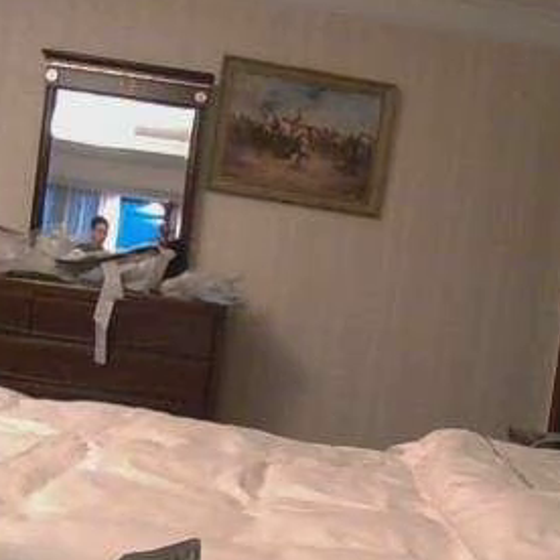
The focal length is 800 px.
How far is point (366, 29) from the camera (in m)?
3.713
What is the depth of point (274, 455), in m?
1.567
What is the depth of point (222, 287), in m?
3.275
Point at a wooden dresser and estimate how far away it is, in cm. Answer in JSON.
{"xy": [19, 335], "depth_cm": 317.4}
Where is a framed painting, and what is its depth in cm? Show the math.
Location: (303, 134)
Edge pixels: (218, 122), (388, 151)
Span in the image = sqrt((388 - 218)**2 + (151 - 122)**2) = 172 px
Actual span ~ 80.3 cm
Depth = focal length * actual span / span in the image = 800 * 80.3 / 172 = 373.5 cm
